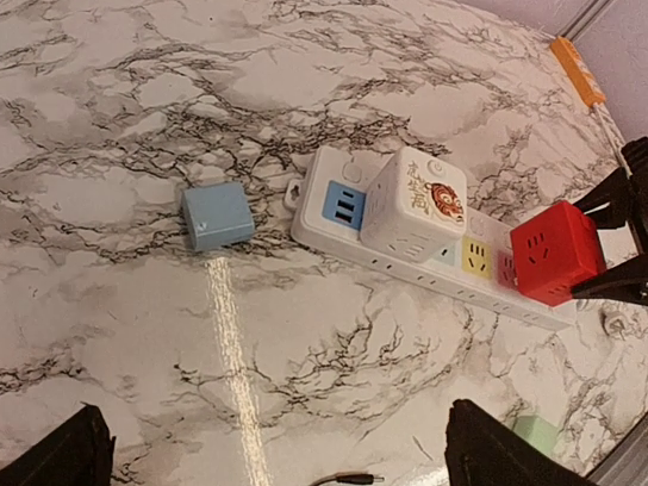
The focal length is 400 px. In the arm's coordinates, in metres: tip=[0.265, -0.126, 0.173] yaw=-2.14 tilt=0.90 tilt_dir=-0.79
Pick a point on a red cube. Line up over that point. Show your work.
Red cube: at (556, 247)
Spot straight below the gripper: (212, 412)
Error right in the picture ≈ 0.233 m
Error up in the picture ≈ 0.096 m
Picture right, in the arm's axes = (cos(yaw), sin(yaw)) = (cos(-2.14), sin(-2.14)) = (-0.539, -0.842)
Picture up, in the arm's axes = (-sin(yaw), cos(yaw)) = (0.842, -0.539)
Move = error right × picture right + error up × picture up = 0.233 × (-0.539, -0.842) + 0.096 × (0.842, -0.539) = (-0.045, -0.248) m
Target = tip + move = (0.265, -0.126) + (-0.045, -0.248) = (0.220, -0.374) m
Length of the move = √((-0.045)² + (-0.248)²) = 0.252 m
Lined up before moving (within 0.02 m)? 0.252 ≥ 0.02, so no
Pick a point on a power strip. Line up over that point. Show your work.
Power strip: at (472, 270)
Spot straight below the gripper: (212, 412)
Error right in the picture ≈ 0.203 m
Error up in the picture ≈ 0.100 m
Picture right, in the arm's axes = (cos(yaw), sin(yaw)) = (cos(-2.14), sin(-2.14)) = (-0.539, -0.842)
Picture up, in the arm's axes = (-sin(yaw), cos(yaw)) = (0.842, -0.539)
Move = error right × picture right + error up × picture up = 0.203 × (-0.539, -0.842) + 0.100 × (0.842, -0.539) = (-0.025, -0.225) m
Target = tip + move = (0.265, -0.126) + (-0.025, -0.225) = (0.240, -0.351) m
Length of the move = √((-0.025)² + (-0.225)²) = 0.226 m
Lined up before moving (within 0.02 m)? 0.226 ≥ 0.02, so no
